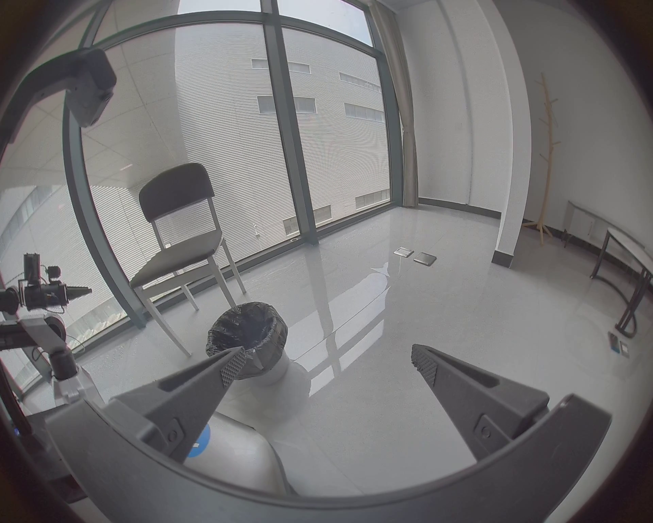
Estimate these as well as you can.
Need the farther of the spot at pixel x=376, y=137 and the spot at pixel x=391, y=335 from the camera. Answer: the spot at pixel x=376, y=137
What's nearer the camera in this picture, the spot at pixel x=275, y=350 or the spot at pixel x=373, y=287? Answer: the spot at pixel x=275, y=350
Which is nearer to us in this shot, the spot at pixel x=370, y=205 or the spot at pixel x=319, y=208? Answer: the spot at pixel x=319, y=208
What's the depth to the spot at pixel x=467, y=181, in m? Answer: 1.70 m
How far from the spot at pixel x=319, y=208 is the spot at pixel x=391, y=335, in m? Answer: 1.31 m
